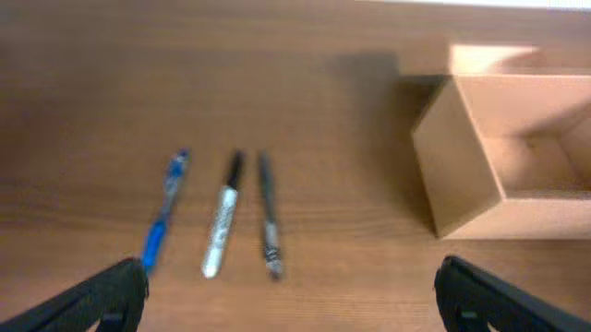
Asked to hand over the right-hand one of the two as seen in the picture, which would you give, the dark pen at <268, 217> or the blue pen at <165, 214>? the dark pen
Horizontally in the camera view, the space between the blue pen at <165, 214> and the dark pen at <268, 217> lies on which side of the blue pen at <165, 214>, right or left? right
